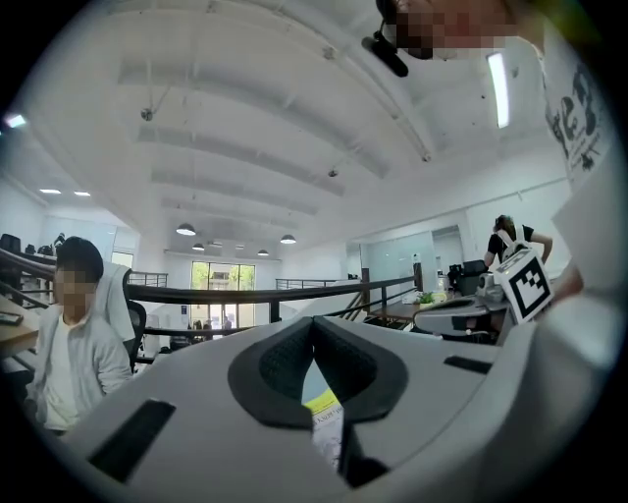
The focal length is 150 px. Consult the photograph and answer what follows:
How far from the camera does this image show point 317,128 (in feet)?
7.533

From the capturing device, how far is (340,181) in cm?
414.1

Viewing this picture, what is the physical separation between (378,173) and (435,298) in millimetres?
3411

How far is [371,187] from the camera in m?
4.122

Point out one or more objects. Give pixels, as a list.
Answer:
- book (326, 421)

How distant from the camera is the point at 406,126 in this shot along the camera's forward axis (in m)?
1.809

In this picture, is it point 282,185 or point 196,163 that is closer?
point 196,163

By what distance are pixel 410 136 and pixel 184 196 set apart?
6029 mm

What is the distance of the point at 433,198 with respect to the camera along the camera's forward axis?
277.5 centimetres

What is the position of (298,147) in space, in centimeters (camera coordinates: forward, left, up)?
(291.5, 30.8, 224.1)

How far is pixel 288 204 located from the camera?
5.079 m

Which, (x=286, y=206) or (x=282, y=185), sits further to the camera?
(x=286, y=206)

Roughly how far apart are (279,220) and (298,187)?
6.513ft

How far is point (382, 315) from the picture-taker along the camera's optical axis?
1.296m

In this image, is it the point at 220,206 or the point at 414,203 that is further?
the point at 220,206

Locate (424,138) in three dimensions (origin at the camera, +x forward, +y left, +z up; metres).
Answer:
(2.003, -2.113, 2.092)

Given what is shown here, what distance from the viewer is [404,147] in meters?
2.556

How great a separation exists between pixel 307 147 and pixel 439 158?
301.2 centimetres
